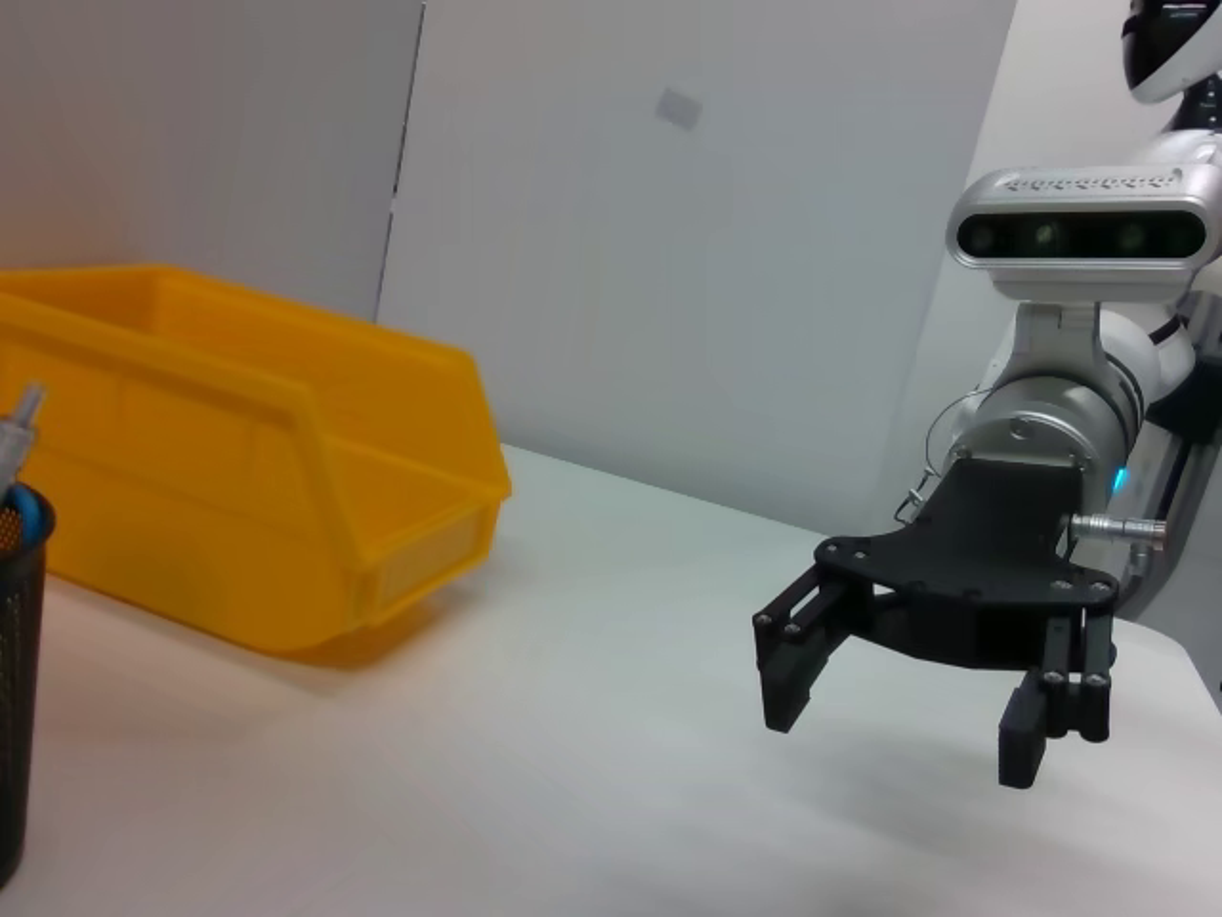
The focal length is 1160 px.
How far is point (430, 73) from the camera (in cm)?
84.3
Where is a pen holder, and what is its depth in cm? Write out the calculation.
Location: (27, 516)
Opposite edges: (26, 490), (26, 824)
Apparent span = 824 - 490 = 334 px
Real span ≈ 9.7 cm
Distance = focal length * real span / apparent span = 1160 * 9.7 / 334 = 33.7 cm
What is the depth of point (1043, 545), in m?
0.365
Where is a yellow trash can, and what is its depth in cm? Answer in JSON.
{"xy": [270, 469], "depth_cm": 45.0}
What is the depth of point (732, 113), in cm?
80.6
